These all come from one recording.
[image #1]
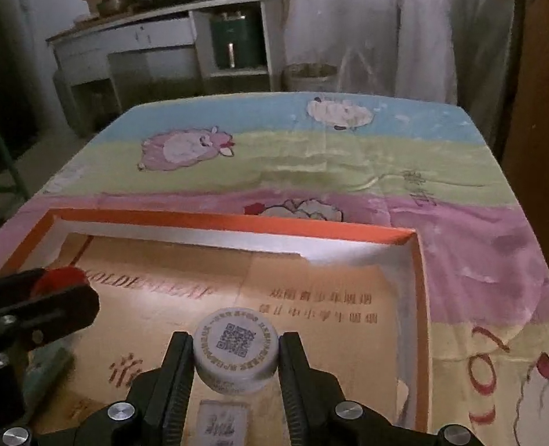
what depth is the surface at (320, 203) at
about 0.30 meters
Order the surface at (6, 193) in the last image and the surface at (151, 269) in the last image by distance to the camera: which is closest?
the surface at (151, 269) in the last image
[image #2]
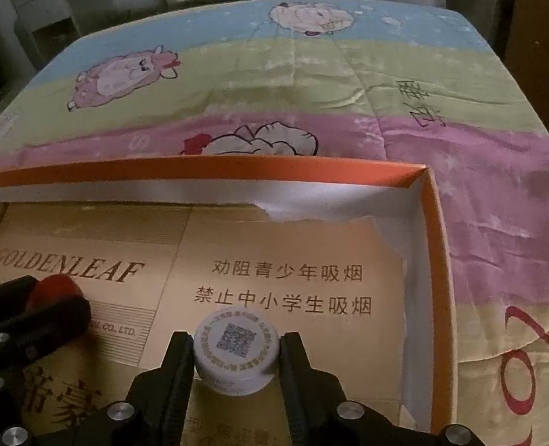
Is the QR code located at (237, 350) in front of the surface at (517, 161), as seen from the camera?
yep
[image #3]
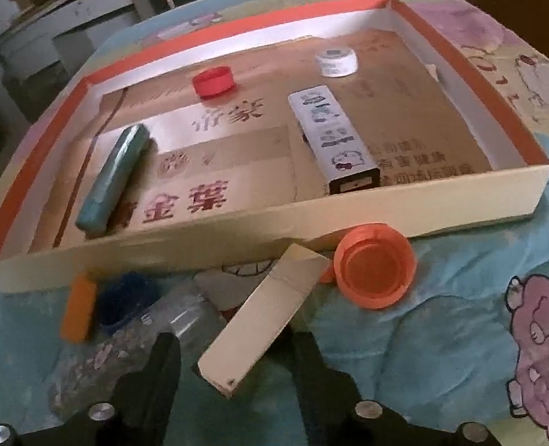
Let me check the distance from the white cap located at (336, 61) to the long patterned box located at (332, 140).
about 0.08 meters
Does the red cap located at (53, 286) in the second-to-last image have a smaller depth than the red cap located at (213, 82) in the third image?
yep
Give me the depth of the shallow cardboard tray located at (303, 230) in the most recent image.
about 0.13 meters
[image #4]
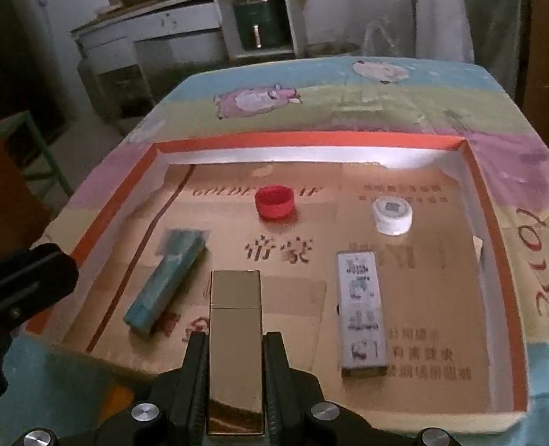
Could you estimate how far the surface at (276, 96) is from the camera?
about 0.46 meters
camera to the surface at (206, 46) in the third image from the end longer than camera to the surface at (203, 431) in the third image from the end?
yep
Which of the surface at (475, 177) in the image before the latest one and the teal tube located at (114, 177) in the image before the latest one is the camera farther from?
the teal tube located at (114, 177) in the image before the latest one
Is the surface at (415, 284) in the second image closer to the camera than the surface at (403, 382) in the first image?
yep
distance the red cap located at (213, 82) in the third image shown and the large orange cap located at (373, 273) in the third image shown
about 0.18 meters
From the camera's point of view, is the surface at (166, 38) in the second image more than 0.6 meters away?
nope
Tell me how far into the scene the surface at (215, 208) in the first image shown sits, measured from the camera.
about 0.30 meters
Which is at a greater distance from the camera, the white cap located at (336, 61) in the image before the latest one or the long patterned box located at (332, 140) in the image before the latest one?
the white cap
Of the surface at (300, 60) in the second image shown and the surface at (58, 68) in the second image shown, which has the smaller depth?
the surface at (300, 60) in the second image shown
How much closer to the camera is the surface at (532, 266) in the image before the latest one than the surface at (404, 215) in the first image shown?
0.16 meters
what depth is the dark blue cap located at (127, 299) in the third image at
about 0.14 meters
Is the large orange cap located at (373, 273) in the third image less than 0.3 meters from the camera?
yep
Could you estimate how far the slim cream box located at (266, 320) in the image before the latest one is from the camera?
about 0.12 meters
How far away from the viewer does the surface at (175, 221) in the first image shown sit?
about 0.25 meters
